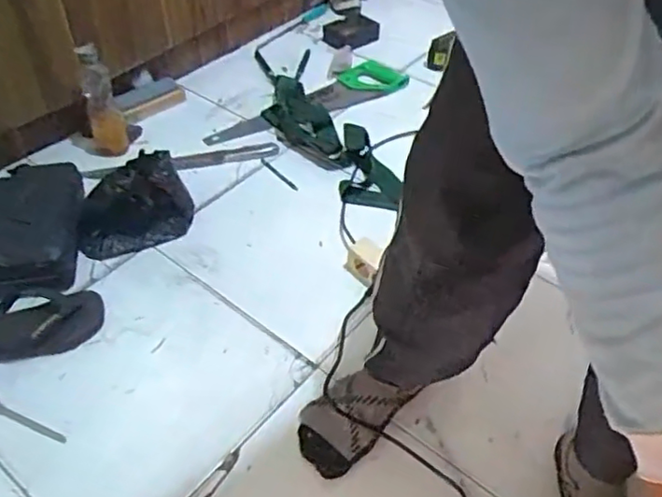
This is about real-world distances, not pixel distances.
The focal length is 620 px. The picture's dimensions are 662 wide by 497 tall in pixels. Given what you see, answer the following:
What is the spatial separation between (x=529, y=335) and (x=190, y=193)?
64.4cm

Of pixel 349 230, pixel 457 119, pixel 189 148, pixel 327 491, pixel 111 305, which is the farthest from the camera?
pixel 189 148

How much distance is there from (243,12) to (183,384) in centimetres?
100.2

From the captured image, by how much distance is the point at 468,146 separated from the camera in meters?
0.646

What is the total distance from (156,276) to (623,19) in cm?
87.8

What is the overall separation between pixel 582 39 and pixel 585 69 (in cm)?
1.8

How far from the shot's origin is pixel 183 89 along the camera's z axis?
4.630ft

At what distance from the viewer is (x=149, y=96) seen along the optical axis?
4.476 feet

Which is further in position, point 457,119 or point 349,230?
point 349,230

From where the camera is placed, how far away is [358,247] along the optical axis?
1.065 m

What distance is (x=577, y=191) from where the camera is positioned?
374 mm

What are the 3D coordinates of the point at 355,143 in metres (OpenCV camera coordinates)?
(0.048, -0.208, 1.232)

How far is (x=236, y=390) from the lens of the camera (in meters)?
0.919

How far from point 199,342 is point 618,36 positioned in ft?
2.608

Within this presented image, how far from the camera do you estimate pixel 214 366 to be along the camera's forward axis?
951 millimetres

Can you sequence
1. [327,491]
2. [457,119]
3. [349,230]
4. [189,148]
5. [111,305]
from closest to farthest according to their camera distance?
[457,119] < [327,491] < [111,305] < [349,230] < [189,148]

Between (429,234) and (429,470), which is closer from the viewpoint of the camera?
(429,234)

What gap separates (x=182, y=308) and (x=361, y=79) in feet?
2.480

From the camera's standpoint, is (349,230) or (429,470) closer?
(429,470)

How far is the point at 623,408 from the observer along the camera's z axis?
14.99 inches

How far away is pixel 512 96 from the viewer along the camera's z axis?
14.40 inches

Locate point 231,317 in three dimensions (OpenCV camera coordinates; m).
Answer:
(-0.164, 0.112, 1.017)

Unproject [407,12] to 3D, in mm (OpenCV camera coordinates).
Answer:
(204, -629, 1657)
